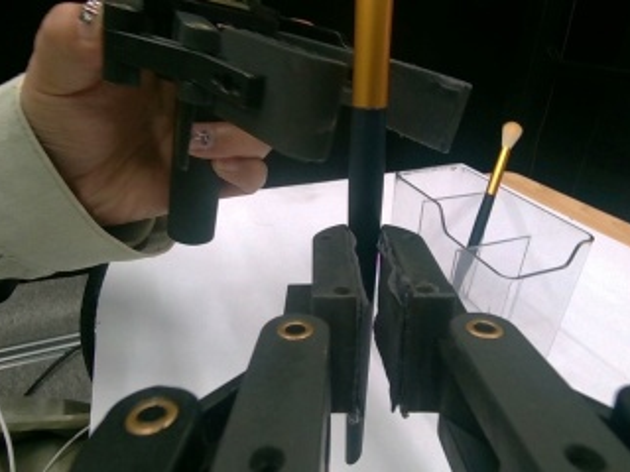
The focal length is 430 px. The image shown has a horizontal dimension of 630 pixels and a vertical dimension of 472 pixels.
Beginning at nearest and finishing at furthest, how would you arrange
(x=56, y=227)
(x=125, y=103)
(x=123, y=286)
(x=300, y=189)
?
(x=125, y=103) < (x=56, y=227) < (x=123, y=286) < (x=300, y=189)

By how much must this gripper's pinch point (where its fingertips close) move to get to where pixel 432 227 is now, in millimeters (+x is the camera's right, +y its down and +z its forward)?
(64, -12, 165)

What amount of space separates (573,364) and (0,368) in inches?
53.49

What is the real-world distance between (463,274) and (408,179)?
0.314 ft

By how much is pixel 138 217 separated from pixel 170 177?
1.63 inches

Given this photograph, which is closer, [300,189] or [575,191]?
[300,189]

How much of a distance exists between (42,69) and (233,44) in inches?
4.04

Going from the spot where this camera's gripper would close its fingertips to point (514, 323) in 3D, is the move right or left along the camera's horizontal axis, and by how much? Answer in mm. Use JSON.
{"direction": "right", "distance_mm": 104}

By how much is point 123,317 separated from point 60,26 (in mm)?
220

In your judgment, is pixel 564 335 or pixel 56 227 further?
pixel 564 335

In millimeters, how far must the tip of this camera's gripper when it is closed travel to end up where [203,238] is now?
130

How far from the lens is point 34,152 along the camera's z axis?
7.75 inches

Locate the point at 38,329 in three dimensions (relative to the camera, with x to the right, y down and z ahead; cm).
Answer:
(-83.5, 28.3, 131.3)

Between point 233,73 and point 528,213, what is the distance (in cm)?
23.2

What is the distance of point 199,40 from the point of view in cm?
12.2

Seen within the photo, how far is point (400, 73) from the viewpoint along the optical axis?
149 millimetres

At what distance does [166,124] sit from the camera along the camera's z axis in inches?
8.38

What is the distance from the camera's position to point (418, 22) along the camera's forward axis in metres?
1.17

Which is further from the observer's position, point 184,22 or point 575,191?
point 575,191

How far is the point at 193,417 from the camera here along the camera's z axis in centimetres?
5.6

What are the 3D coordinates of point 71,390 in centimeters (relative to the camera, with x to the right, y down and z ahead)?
(-62.9, 40.1, 112.2)

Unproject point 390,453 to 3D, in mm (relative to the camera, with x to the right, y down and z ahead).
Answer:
(41, 116, 227)

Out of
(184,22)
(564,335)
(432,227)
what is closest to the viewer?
(184,22)

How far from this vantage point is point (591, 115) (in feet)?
4.38

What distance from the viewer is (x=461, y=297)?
0.26 metres

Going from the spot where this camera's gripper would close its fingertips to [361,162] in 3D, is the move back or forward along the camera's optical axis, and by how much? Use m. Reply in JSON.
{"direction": "back", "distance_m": 0.028}

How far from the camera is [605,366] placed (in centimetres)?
28.4
